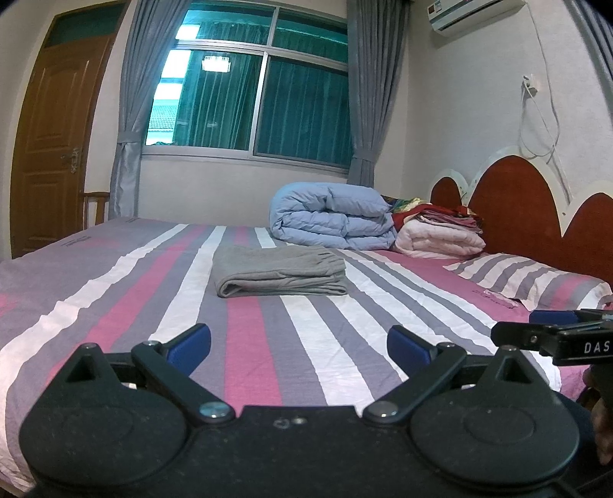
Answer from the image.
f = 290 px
Query: Which is the more faraway one, the surface at [277, 80] or the surface at [446, 269]?
Result: The surface at [277, 80].
Query: How much distance separates the camera from the surface at [349, 245] in m?
Result: 1.1 m.
Query: What's the distance to the surface at [162, 194] from the camera position in m?
Result: 1.7 m.
